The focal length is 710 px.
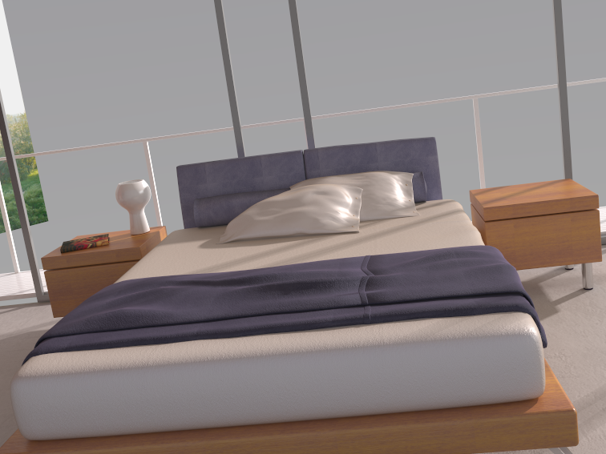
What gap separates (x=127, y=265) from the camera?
14.0 ft

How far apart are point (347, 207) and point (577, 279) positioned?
1492 mm

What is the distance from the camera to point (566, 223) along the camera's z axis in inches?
157

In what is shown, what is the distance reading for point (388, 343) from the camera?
2.32 m

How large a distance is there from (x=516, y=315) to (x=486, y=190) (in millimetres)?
2194

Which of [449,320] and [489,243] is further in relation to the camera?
[489,243]

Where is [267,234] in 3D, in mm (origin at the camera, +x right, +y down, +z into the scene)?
(-197, 39, 3931)

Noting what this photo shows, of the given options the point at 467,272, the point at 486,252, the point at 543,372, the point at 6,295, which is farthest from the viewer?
the point at 6,295

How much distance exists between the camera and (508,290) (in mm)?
2558

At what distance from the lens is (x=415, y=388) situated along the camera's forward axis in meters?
2.31

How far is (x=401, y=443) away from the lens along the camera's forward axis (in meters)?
2.32

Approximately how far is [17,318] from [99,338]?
109 inches

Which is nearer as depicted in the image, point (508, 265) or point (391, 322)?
point (391, 322)

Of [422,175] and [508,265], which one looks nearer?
[508,265]

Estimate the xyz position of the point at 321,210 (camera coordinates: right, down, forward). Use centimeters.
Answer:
(10, -9, 395)

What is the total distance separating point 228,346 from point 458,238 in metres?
1.44

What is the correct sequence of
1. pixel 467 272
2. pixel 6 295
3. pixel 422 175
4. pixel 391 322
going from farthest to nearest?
pixel 6 295
pixel 422 175
pixel 467 272
pixel 391 322

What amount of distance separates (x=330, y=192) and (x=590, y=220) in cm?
146

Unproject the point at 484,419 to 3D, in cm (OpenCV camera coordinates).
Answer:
(58, 61, 228)

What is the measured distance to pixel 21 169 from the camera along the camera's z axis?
75.5 feet

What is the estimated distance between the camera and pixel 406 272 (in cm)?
289

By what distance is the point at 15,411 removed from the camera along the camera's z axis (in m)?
2.49

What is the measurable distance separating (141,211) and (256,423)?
2.48 meters
